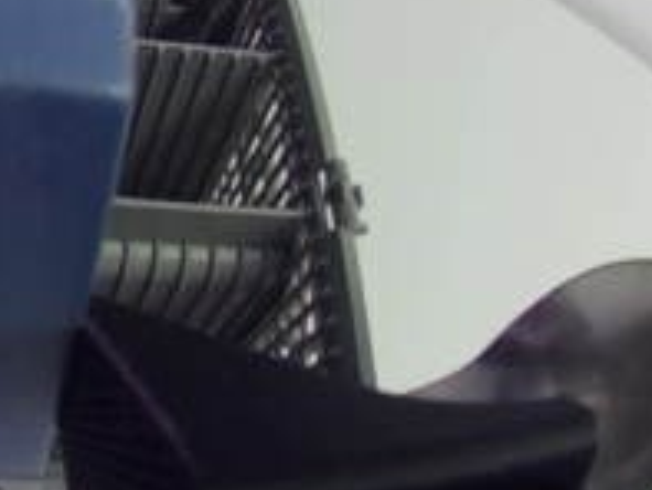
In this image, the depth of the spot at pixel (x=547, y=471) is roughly 5.6 centimetres.
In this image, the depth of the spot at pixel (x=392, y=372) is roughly 30.9 centimetres.
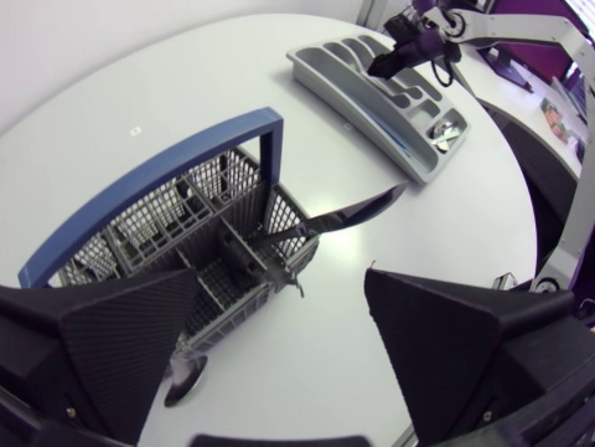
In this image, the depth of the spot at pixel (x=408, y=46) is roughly 40.3 centimetres.
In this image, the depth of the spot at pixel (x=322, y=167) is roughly 43.5 centimetres.
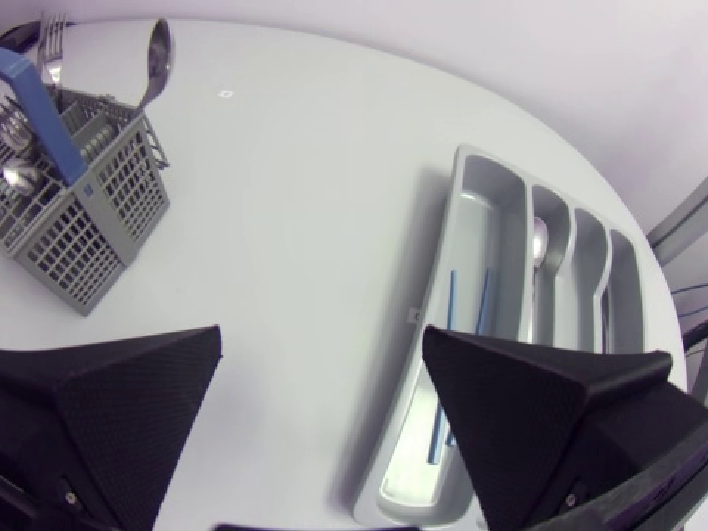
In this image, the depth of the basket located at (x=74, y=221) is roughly 17.0 centimetres.
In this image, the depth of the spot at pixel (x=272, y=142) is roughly 36.1 centimetres.
